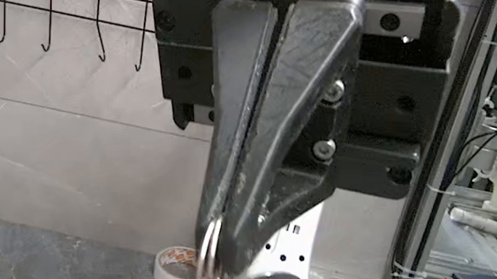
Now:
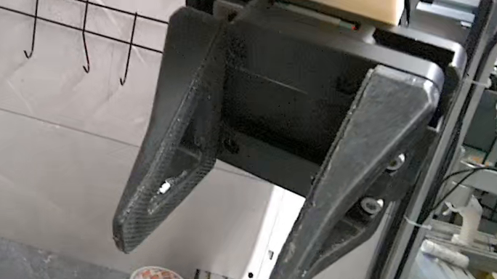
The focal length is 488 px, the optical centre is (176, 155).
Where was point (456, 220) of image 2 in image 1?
[489, 187]
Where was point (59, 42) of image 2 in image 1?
[74, 33]
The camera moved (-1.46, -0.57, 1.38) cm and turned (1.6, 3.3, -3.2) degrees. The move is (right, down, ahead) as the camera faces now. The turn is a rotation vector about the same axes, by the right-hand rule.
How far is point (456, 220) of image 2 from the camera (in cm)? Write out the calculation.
Same point in image 1: (489, 187)
Lens distortion: small
With the camera's turn undone = (489, 187) rotated by (-1.6, -3.3, 3.2) degrees = (449, 216)
Parallax in x = 449 − 456 = -7 px, too small to triangulate
Depth by eye ≈ 119.0 cm
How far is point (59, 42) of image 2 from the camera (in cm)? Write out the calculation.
Same point in image 1: (74, 33)
Lens distortion: small, but non-square pixels can throw off triangulation
Depth by eye ≈ 75.3 cm
